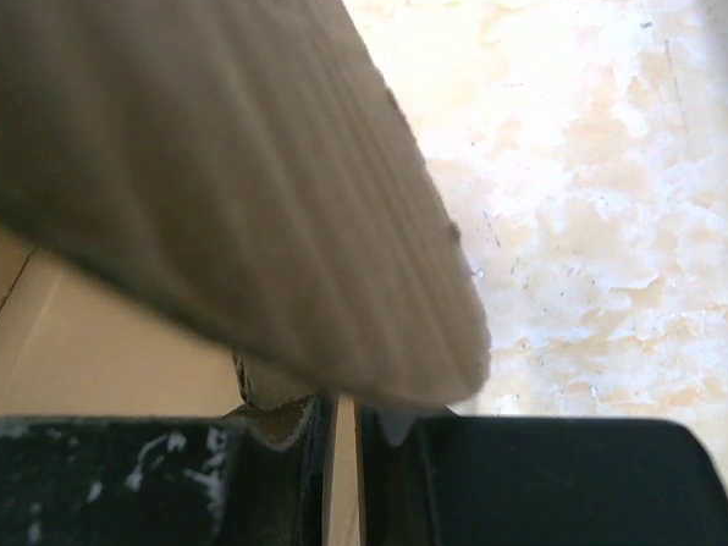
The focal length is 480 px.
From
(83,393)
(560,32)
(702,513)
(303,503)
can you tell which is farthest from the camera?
(560,32)

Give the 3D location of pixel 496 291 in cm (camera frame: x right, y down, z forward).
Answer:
(7.4, 1.0, 26.9)

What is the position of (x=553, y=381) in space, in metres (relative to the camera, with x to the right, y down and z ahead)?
(0.100, 0.057, 0.251)

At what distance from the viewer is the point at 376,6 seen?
1.117 feet

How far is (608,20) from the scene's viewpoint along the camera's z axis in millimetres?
312

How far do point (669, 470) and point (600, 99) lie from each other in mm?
315

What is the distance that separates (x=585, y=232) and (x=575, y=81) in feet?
0.334

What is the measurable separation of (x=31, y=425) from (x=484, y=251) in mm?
262

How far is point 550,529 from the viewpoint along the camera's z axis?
2.9 cm

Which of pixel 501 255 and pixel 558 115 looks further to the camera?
pixel 558 115

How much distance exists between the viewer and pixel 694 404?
23.9 centimetres

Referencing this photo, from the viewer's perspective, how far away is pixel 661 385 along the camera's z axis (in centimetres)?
24.4

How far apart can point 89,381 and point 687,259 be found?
1.138 feet

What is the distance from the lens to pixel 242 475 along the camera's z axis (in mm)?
38

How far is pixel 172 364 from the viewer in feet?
0.905

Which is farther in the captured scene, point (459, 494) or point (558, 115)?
point (558, 115)

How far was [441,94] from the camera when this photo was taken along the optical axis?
312 millimetres

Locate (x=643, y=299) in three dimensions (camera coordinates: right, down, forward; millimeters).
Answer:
(150, 14, 257)

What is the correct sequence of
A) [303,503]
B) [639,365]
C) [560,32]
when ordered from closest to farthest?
[303,503] < [639,365] < [560,32]

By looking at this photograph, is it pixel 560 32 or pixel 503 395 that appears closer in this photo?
pixel 503 395

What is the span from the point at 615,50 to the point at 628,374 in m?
0.203

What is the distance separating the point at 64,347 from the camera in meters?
0.285

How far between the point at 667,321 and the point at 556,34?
19.4cm
